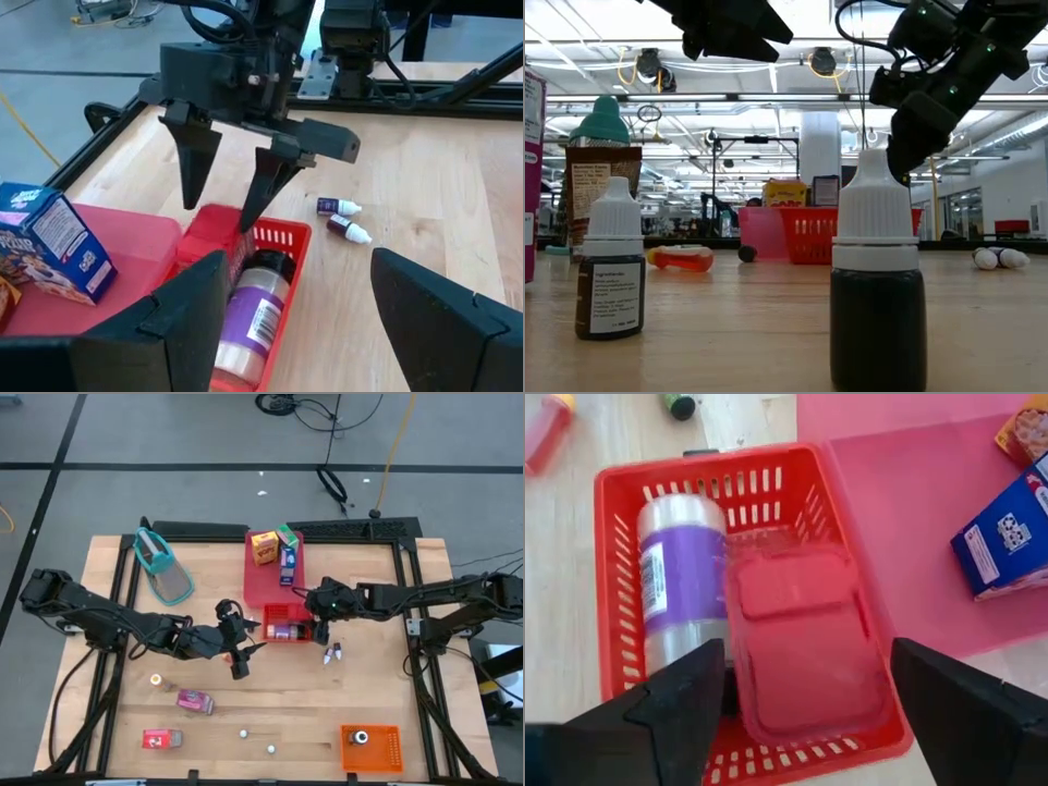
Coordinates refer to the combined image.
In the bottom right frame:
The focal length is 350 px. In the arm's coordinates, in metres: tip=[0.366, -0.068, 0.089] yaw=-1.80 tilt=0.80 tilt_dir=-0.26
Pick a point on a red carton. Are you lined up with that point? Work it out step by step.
Red carton: pixel (798, 639)
Where the gripper would land, going straight down: (804, 656)
Error right in the picture: about -0.002 m
Error up in the picture: about 0.006 m
Picture right, in the arm's axes = (cos(yaw), sin(yaw)) = (cos(-1.80), sin(-1.80)) = (-0.227, -0.974)
Picture up, in the arm's axes = (-sin(yaw), cos(yaw)) = (0.974, -0.227)
Move = error right * picture right + error up * picture up = -0.002 * (-0.227, -0.974) + 0.006 * (0.974, -0.227) = (0.006, 0.001) m
Target = tip + move = (0.366, -0.068) + (0.006, 0.001) = (0.372, -0.067) m
Length of the move = sqrt(0.006^2 + 0.001^2) = 0.006 m
Lined up (within 0.02 m)? 0.006 < 0.02, so yes
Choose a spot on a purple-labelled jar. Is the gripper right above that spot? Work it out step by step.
Purple-labelled jar: pixel (679, 567)
Where the gripper would land, going straight down: (804, 656)
Error right in the picture: about -0.053 m
Error up in the picture: about 0.049 m
Picture right, in the arm's axes = (cos(yaw), sin(yaw)) = (cos(-1.80), sin(-1.80)) = (-0.227, -0.974)
Picture up, in the arm's axes = (-sin(yaw), cos(yaw)) = (0.974, -0.227)
Move = error right * picture right + error up * picture up = -0.053 * (-0.227, -0.974) + 0.049 * (0.974, -0.227) = (0.060, 0.040) m
Target = tip + move = (0.366, -0.068) + (0.060, 0.040) = (0.426, -0.028) m
Length of the move = sqrt(0.060^2 + 0.040^2) = 0.072 m
Lined up (within 0.02 m)? 0.072 >= 0.02, so no
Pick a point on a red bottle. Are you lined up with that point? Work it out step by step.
Red bottle: pixel (537, 433)
Where the gripper would land, going straight down: (804, 656)
Error right in the picture: about -0.166 m
Error up in the picture: about 0.163 m
Picture right, in the arm's axes = (cos(yaw), sin(yaw)) = (cos(-1.80), sin(-1.80)) = (-0.227, -0.974)
Picture up, in the arm's axes = (-sin(yaw), cos(yaw)) = (0.974, -0.227)
Move = error right * picture right + error up * picture up = -0.166 * (-0.227, -0.974) + 0.163 * (0.974, -0.227) = (0.196, 0.125) m
Target = tip + move = (0.366, -0.068) + (0.196, 0.125) = (0.562, 0.057) m
Length of the move = sqrt(0.196^2 + 0.125^2) = 0.232 m
Lined up (within 0.02 m)? 0.232 >= 0.02, so no
